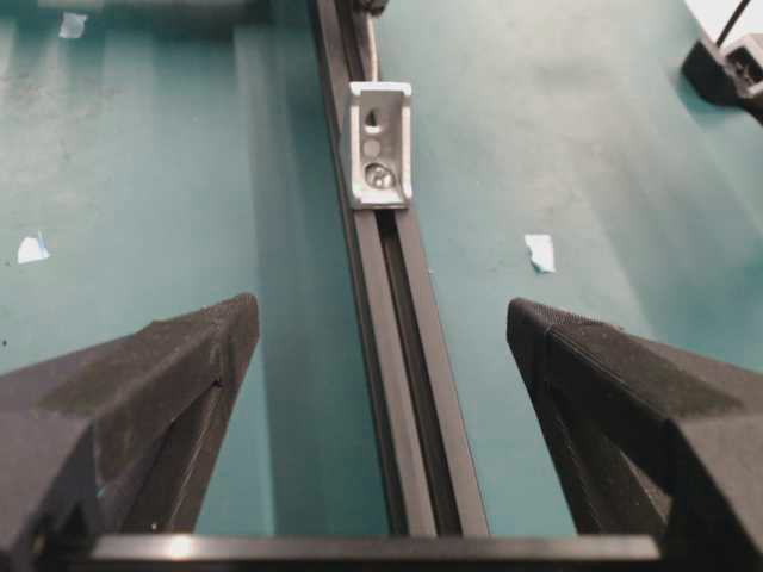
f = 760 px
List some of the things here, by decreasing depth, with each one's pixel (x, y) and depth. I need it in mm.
black plastic part: [718, 80], 359 mm
white paper scrap: [73, 25], 322 mm
white paper scrap: [541, 248], 286 mm
white paper scrap: [31, 249], 248 mm
silver metal bracket: [376, 154], 242 mm

